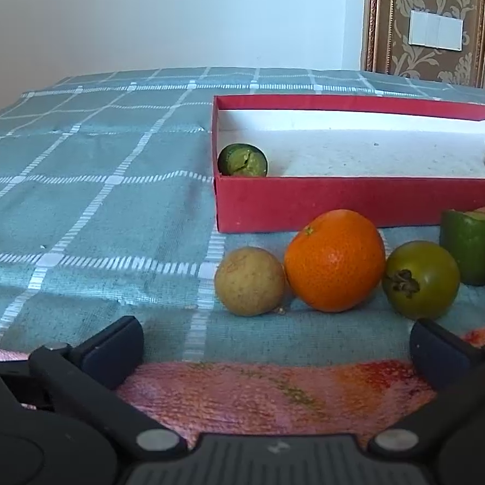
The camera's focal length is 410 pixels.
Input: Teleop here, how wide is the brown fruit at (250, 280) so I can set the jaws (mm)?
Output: 29 mm
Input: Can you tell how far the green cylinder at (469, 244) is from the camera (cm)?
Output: 18.2 cm
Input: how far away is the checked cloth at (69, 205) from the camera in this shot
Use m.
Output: 0.246 m
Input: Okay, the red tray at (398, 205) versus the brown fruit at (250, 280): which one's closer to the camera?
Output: the brown fruit
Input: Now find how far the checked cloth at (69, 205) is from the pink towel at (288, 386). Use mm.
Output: 199 mm
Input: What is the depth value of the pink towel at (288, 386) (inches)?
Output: 4.8 in
